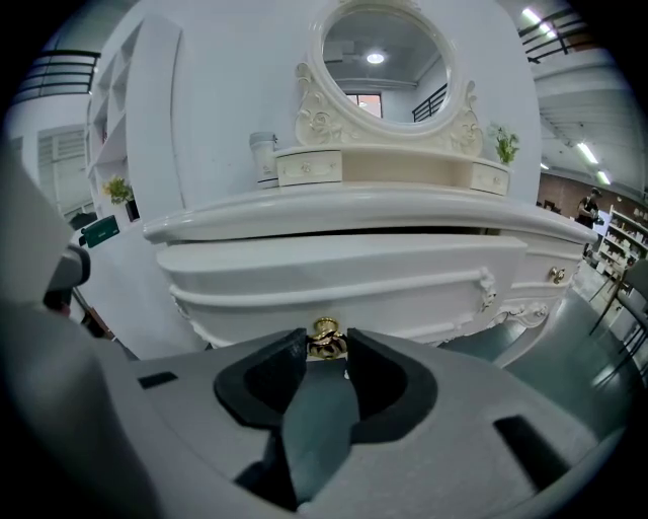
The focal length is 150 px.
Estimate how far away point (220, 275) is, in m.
0.088
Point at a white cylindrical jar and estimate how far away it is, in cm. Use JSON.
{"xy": [264, 157], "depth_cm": 40.4}
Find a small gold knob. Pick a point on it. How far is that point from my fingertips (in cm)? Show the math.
Where the fingertips would meet: pixel (316, 326), depth ≈ 10.7 cm
Small gold knob: pixel (324, 342), depth ≈ 8.6 cm
Ahead = object depth − fingertip depth = 8.6 − 10.7 = -2.1 cm
Right of the fingertips ≈ 0.6 cm
Down from the fingertips ≈ 0.1 cm
Total distance = √(ahead² + right² + down²) = √((-2.1)² + 0.6² + 0.1²) = 2.2 cm
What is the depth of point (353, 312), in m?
0.102
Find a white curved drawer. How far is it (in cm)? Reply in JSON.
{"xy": [344, 279], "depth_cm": 9.3}
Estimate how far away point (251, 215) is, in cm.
11.0
